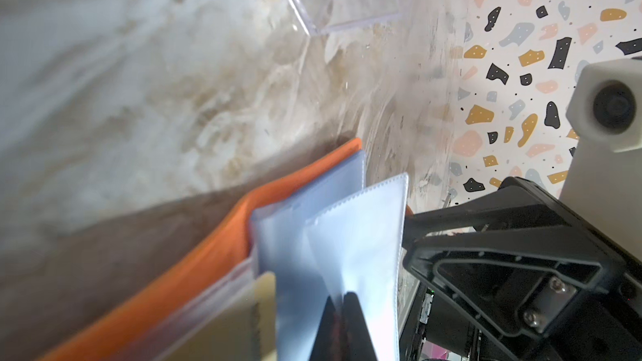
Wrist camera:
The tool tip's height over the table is 2.1 centimeters.
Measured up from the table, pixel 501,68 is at 6.9 centimeters.
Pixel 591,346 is 11.2 centimeters above the table.
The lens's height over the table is 5.7 centimeters.
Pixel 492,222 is 6.6 centimeters above the table.
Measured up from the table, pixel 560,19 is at 15.1 centimeters.
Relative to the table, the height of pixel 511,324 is 8.0 centimeters.
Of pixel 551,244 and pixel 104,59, pixel 104,59 is lower.
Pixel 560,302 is 9.7 centimeters above the table.
